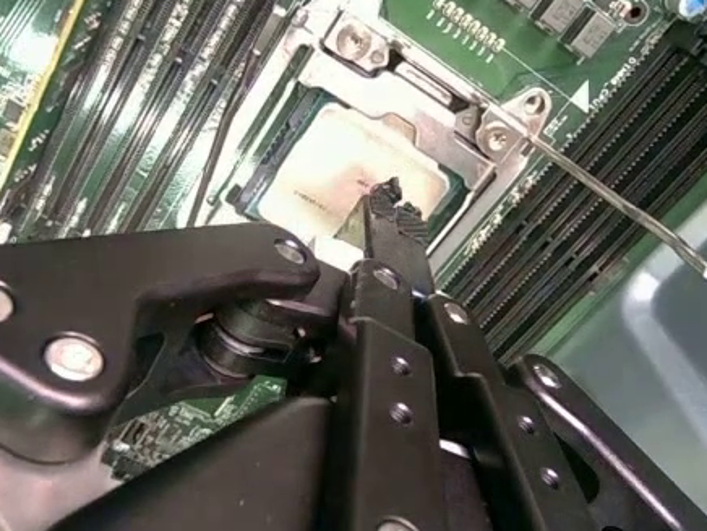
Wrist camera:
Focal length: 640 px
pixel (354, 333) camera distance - 0.099 m
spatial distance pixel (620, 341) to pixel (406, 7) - 0.117 m
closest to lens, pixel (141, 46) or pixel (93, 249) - Pixel (93, 249)
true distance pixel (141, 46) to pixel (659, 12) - 0.131 m
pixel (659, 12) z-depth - 0.164 m
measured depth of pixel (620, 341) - 0.198 m
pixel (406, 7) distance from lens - 0.161 m
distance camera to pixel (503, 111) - 0.172 m
